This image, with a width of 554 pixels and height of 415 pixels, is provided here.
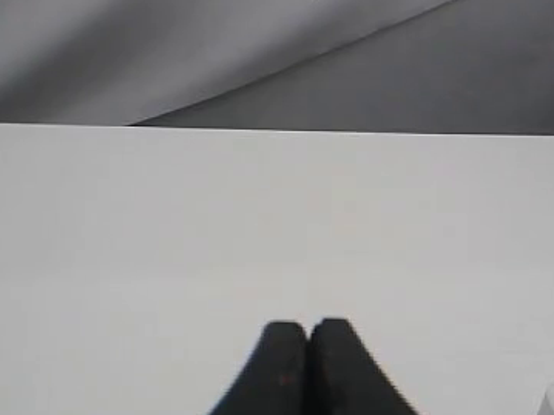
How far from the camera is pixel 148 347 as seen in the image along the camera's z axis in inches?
16.53

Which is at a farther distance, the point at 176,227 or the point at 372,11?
the point at 372,11

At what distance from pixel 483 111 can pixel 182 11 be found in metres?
0.407

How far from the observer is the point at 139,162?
2.025ft

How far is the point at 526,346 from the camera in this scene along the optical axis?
1.446 ft

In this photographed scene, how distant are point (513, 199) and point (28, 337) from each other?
38.0 centimetres

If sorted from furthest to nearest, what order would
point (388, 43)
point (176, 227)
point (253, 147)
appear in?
point (388, 43)
point (253, 147)
point (176, 227)

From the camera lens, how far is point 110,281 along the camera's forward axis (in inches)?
18.58

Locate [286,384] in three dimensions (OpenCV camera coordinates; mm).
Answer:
(1, 22, 93)

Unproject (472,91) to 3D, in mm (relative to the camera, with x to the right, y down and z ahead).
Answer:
(250, -148, 961)

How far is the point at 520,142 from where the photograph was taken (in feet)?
2.311

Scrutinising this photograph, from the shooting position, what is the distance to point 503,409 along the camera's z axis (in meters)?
0.394

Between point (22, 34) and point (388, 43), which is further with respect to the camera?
point (388, 43)

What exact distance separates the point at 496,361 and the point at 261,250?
170 millimetres

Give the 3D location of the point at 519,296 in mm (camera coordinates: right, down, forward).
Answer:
(156, 58, 484)

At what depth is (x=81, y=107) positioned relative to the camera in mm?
875

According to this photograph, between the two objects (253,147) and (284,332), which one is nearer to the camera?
(284,332)

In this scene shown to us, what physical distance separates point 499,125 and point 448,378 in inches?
25.38

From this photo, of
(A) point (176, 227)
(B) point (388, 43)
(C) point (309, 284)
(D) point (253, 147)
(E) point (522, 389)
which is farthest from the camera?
(B) point (388, 43)

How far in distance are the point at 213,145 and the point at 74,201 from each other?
0.144 m

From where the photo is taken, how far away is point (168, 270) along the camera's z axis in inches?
19.12

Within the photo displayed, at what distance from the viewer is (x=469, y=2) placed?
0.899m

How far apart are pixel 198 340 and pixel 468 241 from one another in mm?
220
